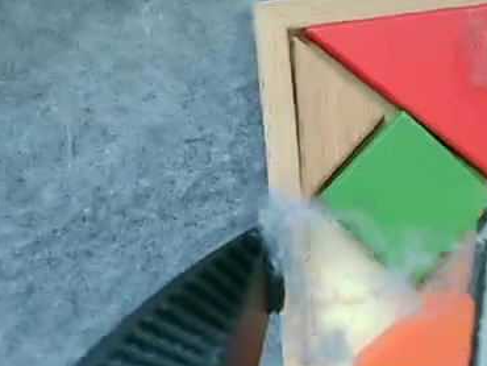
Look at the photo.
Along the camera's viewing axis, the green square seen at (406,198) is 16cm out.
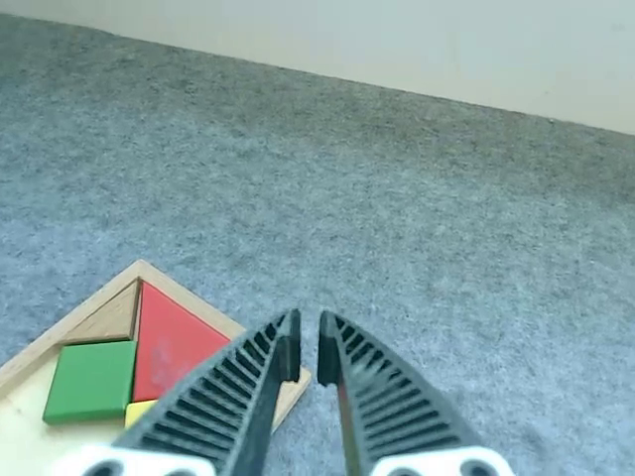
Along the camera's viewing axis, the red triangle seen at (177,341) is 22cm out.
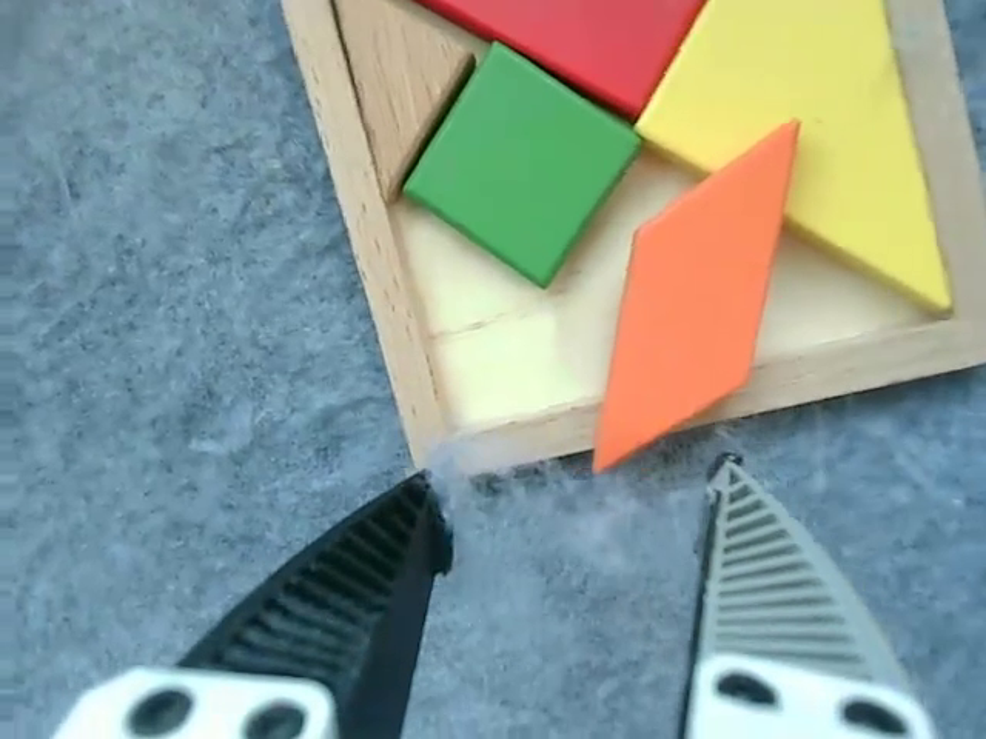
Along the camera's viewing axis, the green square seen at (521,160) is 14cm out.
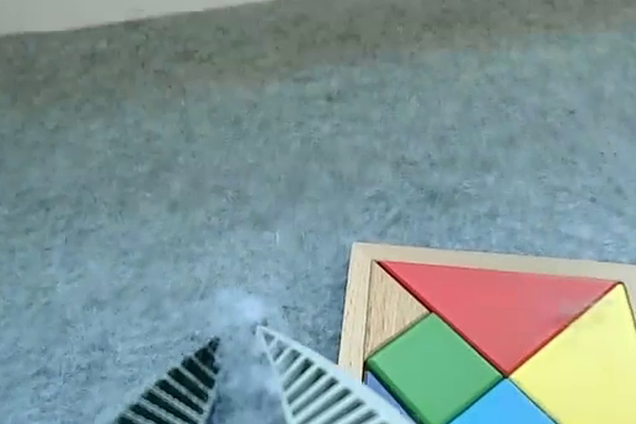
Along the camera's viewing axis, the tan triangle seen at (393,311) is 22cm out.
